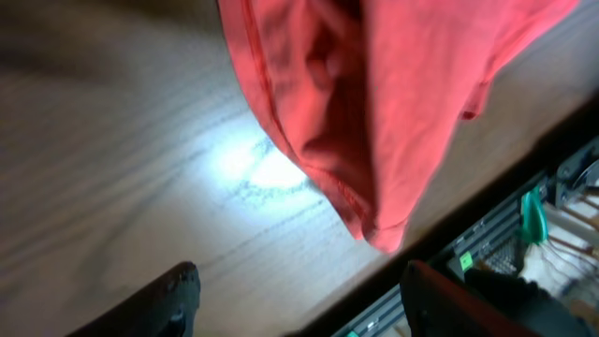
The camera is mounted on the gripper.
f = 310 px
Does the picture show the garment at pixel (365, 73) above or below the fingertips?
above
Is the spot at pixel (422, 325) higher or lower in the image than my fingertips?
lower
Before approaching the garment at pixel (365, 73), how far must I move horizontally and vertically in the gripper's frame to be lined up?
right by 0.030 meters / up by 0.050 meters
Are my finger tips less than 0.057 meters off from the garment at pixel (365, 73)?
no
